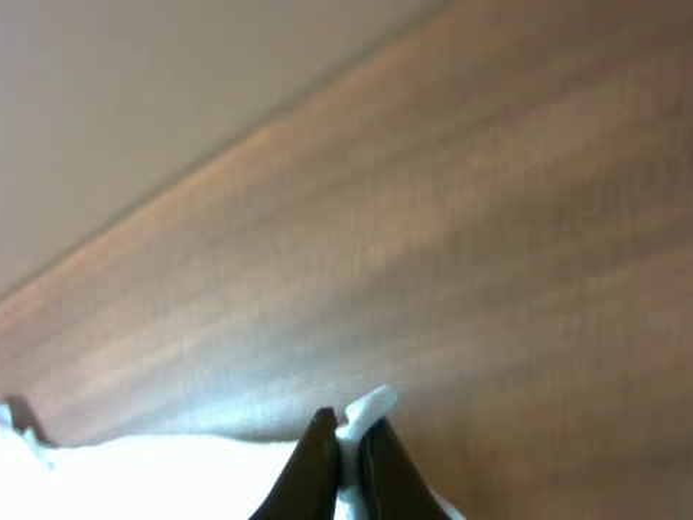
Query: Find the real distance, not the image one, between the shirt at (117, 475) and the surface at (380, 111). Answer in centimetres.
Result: Estimated: 36.7 centimetres.
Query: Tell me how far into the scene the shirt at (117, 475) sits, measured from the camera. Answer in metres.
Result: 0.391 metres or so.
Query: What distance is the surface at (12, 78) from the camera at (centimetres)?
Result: Looks like 33.5 centimetres.
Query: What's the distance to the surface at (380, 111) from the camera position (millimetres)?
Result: 366 millimetres or so.
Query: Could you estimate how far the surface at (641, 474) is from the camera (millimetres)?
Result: Depth: 215 millimetres.
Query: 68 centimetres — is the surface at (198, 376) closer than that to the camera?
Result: yes
